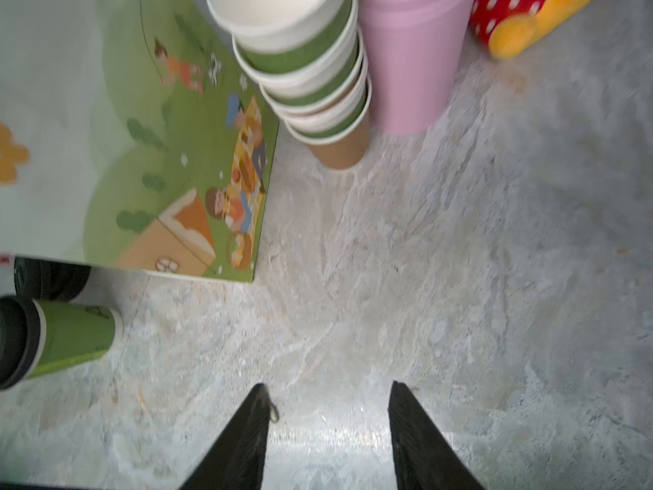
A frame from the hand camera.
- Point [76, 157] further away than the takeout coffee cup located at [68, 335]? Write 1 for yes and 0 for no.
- 0
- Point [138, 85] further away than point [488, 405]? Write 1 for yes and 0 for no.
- 0
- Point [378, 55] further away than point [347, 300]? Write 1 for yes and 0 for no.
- 0
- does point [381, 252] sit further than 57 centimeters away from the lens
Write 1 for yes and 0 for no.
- 0
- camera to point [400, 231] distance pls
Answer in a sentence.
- I'd estimate 30.7 centimeters.
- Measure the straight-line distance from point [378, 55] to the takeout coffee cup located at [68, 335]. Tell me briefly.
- About 41.8 centimeters apart.
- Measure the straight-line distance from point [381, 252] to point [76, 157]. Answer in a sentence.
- I get 26.0 centimeters.
